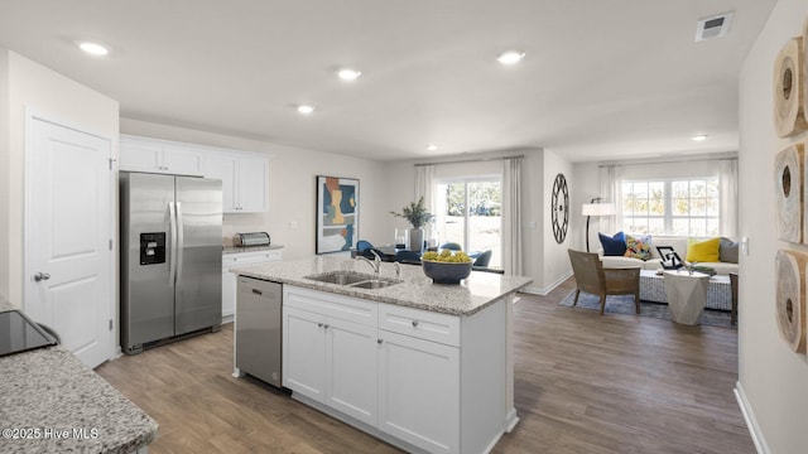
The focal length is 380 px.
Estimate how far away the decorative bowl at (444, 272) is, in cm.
248.0
